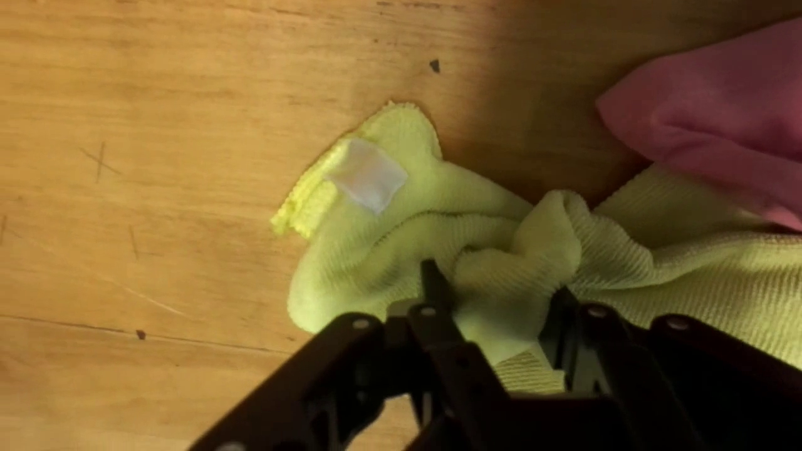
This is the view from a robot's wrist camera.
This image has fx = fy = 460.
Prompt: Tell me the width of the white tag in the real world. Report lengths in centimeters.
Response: 2.2 centimetres wide.

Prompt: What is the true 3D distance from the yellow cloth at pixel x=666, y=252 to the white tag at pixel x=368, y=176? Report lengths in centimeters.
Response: Looks like 10.3 centimetres.

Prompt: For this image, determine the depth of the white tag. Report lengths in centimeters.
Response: Somewhere near 16.1 centimetres.

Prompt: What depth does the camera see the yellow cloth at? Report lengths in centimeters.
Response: Around 15.2 centimetres.

